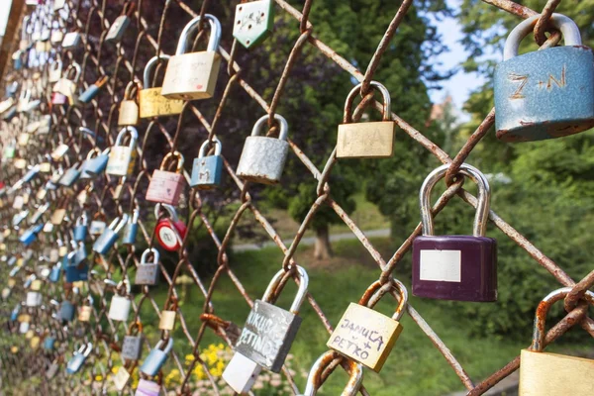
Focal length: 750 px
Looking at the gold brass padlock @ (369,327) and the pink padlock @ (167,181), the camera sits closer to the gold brass padlock.
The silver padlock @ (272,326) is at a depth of 57.3 cm.
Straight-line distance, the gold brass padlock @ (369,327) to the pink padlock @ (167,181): 30.8 cm.
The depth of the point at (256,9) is 60.5 cm.
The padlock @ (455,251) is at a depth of 47.2 cm.
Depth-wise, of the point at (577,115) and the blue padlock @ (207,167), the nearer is the point at (577,115).
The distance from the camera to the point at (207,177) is 67.0 cm.
